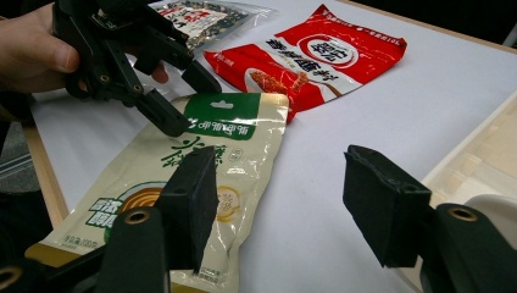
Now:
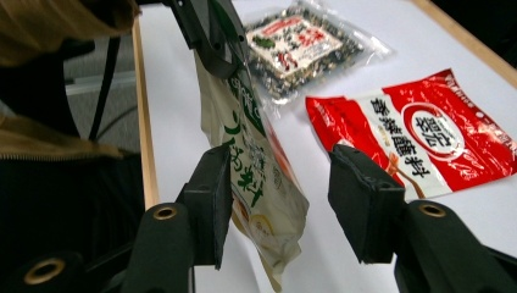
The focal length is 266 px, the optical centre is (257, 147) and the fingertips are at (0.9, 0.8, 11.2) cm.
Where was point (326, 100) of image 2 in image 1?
[223, 50]
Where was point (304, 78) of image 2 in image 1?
[198, 43]
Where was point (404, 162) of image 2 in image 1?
[312, 75]
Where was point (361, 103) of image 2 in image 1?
[257, 44]
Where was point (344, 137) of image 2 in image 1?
[248, 67]
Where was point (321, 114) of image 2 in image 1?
[222, 60]
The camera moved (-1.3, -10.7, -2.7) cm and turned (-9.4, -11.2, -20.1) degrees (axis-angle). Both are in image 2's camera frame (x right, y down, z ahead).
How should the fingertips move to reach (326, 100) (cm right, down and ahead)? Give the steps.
Same point in image 1: (223, 50)
Lens distortion: small
Corrected for the turn = (223, 50) rotated by (9.4, 11.2, 20.1) degrees = (320, 0)
Shift in y = 0 - 100 = -100 px
Pixels from centre = 0 - 147 = -147 px
Depth = (focal length · move down - pixels from centre · move ahead) / shift = (266 · (-10.7) - (-147) · (-2.7)) / (-100) = (-2846.2 - 396.9) / (-100) = -3243.1 / (-100) = 32.4 cm
Right of the camera = (x - centre x) · depth / focal length = (326 - 257) · 32.4 / 266 = 8.4 cm
Down from the camera = (y - centre y) · depth / focal length = (100 - 147) · 32.4 / 266 = -5.7 cm
From the fingertips = (right, down, depth) - fingertips = (8.4, -5.7, 32.4) - (0.9, 0.8, 11.2) = (7.5, -6.5, 21.2) cm
Between the fingers? no
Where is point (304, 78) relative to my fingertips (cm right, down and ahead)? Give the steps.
Same point in image 1: (198, 43)
Lens distortion: small
Corrected for the turn = (198, 43) rotated by (9.4, 11.2, 20.1) degrees = (297, -15)
Shift in y = -15 - 78 = -93 px
Pixels from centre = -15 - 147 = -162 px
Depth = (focal length · move down - pixels from centre · move ahead) / shift = (266 · (-10.7) - (-162) · (-2.7)) / (-93) = (-2846.2 - 437.4) / (-93) = -3283.6 / (-93) = 35.3 cm
Right of the camera = (x - centre x) · depth / focal length = (304 - 257) · 35.3 / 266 = 6.2 cm
Down from the camera = (y - centre y) · depth / focal length = (78 - 147) · 35.3 / 266 = -9.2 cm
From the fingertips = (right, down, depth) - fingertips = (6.2, -9.2, 35.3) - (0.9, 0.8, 11.2) = (5.3, -10.0, 24.1) cm
Between the fingers? no
